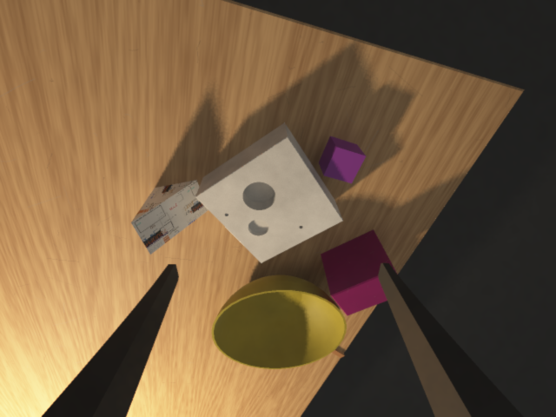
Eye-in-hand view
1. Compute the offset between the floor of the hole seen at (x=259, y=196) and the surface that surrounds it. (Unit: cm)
Approx. 1.6cm
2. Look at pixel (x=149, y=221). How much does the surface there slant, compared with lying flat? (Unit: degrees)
Approx. 53 degrees
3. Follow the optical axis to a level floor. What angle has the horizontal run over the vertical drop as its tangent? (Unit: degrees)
Approx. 34 degrees
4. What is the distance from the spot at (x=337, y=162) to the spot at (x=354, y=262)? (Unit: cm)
Approx. 14.1cm
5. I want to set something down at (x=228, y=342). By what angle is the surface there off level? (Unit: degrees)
Approx. 69 degrees
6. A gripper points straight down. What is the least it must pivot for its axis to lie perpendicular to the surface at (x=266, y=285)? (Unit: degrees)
Approx. 69 degrees
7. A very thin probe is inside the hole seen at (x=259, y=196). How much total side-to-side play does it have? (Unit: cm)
Approx. 3.5cm
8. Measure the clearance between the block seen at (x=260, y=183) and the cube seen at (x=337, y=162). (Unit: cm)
Approx. 0.8cm
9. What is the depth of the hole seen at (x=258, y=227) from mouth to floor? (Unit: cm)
Approx. 0.5cm
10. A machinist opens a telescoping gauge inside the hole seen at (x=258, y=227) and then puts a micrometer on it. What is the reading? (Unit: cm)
Approx. 2.4cm
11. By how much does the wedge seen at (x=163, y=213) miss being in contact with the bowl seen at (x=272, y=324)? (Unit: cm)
Approx. 11.1cm
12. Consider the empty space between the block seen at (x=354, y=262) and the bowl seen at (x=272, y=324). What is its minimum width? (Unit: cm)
Approx. 0.5cm
